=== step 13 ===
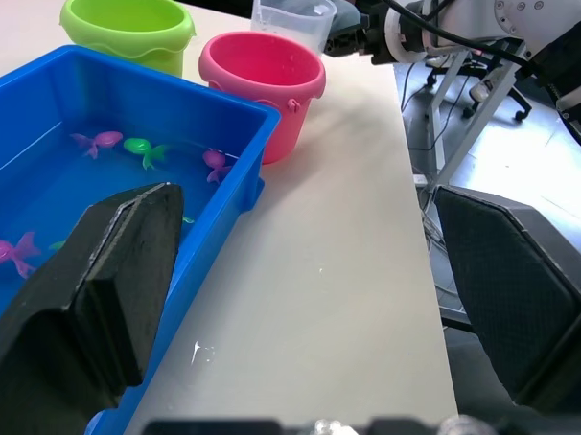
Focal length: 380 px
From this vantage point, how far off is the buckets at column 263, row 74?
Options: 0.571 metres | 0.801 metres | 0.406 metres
0.406 metres
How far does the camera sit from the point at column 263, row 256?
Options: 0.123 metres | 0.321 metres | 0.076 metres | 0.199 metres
0.321 metres
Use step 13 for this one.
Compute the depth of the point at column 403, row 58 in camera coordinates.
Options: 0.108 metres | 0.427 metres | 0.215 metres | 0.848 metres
0.427 metres
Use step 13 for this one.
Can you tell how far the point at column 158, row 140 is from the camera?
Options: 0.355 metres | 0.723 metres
0.355 metres
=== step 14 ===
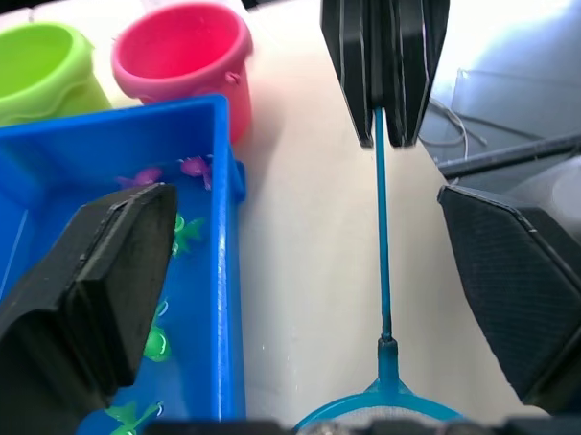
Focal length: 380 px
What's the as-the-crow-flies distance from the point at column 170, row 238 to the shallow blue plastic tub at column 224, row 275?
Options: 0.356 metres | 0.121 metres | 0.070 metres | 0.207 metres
0.121 metres
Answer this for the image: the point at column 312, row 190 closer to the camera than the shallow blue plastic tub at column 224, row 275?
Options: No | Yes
No
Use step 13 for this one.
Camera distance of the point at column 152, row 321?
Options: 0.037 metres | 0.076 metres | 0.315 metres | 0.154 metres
0.076 metres
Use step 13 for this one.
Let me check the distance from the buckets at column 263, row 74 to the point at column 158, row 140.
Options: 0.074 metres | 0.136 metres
0.136 metres
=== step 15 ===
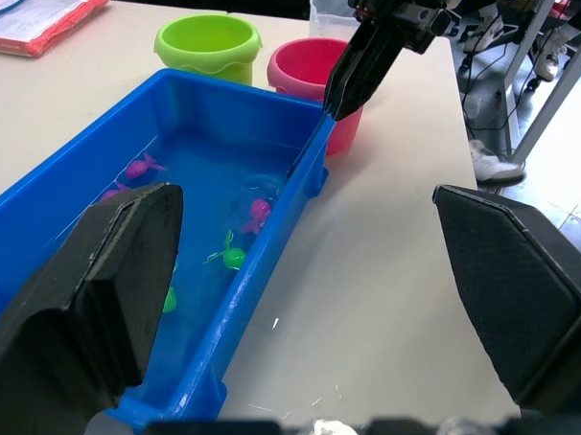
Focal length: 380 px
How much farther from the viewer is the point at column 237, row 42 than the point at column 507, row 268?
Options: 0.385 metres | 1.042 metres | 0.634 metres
0.385 metres
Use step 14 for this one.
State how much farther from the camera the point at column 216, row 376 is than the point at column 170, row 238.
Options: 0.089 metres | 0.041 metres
0.089 metres
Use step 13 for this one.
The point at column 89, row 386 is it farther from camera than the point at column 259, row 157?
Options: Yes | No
No
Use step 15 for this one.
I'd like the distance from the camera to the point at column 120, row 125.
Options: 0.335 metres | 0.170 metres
0.335 metres
